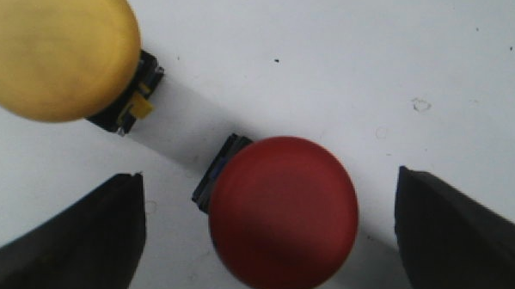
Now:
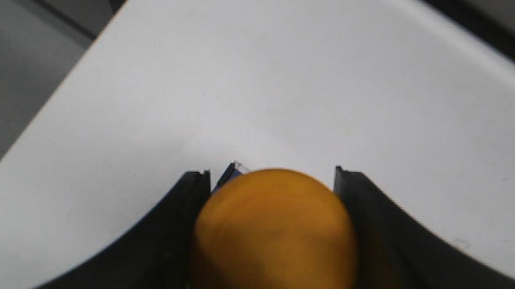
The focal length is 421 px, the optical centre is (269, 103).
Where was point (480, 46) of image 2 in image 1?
out of view
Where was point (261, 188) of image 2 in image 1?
moved
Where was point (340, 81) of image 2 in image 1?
out of view
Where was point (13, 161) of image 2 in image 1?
out of view
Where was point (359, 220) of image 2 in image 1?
on the gripper
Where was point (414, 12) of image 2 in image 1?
out of view
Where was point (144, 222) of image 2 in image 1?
on the gripper
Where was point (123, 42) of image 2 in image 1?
out of view
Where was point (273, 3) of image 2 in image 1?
out of view
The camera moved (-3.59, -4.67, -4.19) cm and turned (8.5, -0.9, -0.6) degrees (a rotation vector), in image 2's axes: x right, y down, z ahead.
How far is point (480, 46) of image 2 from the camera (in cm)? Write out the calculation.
In image 1: out of view, so can't triangulate
Depth ~ 26.8 cm
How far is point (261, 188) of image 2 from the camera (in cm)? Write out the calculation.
In image 1: it moved, so can't triangulate
Depth ~ 10.2 cm
